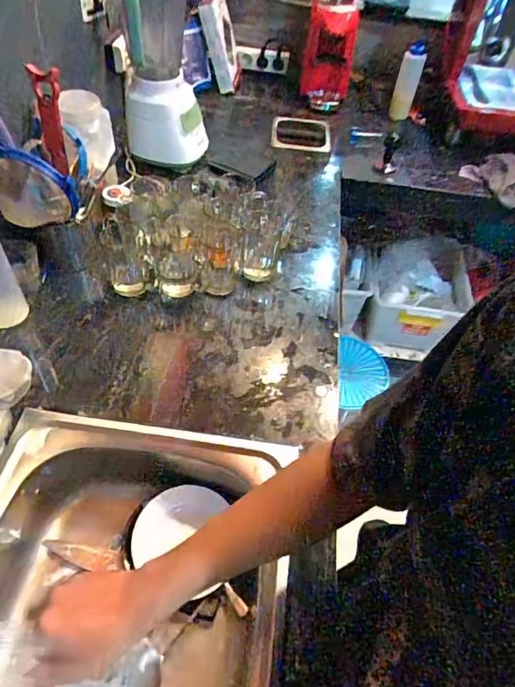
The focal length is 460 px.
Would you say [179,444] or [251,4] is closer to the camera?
[179,444]

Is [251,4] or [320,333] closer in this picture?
[320,333]

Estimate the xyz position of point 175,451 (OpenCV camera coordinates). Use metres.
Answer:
(-0.119, 0.157, 0.669)

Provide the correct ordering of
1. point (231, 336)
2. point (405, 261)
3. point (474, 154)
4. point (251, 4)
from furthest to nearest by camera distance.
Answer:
1. point (405, 261)
2. point (251, 4)
3. point (474, 154)
4. point (231, 336)

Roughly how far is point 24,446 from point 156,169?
739 mm

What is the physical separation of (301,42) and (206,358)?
1.193 m

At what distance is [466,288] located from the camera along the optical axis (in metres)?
1.694

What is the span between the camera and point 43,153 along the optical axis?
0.758m

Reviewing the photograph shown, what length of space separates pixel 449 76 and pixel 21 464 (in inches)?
54.35

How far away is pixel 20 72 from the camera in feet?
2.325

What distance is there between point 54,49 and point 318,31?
68.0cm

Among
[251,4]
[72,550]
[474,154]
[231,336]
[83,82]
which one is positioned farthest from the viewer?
[251,4]

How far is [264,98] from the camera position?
55.65 inches

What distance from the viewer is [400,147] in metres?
1.214

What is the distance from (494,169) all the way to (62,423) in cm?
120.1

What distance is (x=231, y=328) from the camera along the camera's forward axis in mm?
816

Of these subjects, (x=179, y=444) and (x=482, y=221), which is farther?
(x=482, y=221)

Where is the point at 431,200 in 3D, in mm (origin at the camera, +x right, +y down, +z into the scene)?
(571, -469, 1512)

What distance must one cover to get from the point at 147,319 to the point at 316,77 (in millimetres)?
947

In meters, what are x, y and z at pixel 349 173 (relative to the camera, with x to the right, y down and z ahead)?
(0.243, -0.450, 1.225)

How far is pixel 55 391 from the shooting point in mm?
701

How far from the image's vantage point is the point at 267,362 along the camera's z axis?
0.764 m

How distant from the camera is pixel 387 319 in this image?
1634mm
